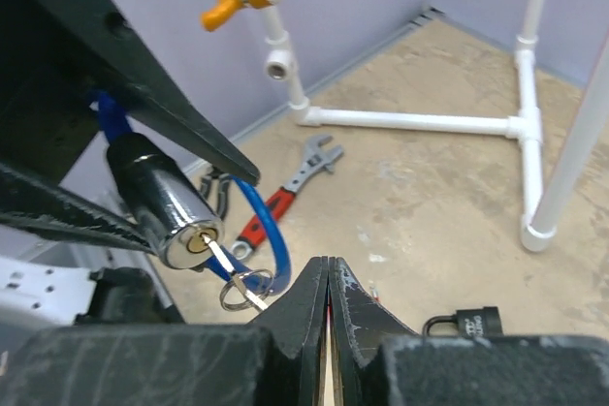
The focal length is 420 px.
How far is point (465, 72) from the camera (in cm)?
75.4
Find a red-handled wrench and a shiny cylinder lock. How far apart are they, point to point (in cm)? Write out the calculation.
Red-handled wrench: pixel (318, 158), depth ≈ 67.2 cm
Shiny cylinder lock: pixel (176, 218), depth ≈ 13.9 cm
Offset across the image ≈ 7.2 cm
Depth offset = 67.2 − 13.9 = 53.3 cm
Total distance = √(offset across the image² + depth offset²) = √(7.2² + 53.3²) = 53.8 cm
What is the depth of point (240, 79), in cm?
74.6
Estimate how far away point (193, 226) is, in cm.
13.9
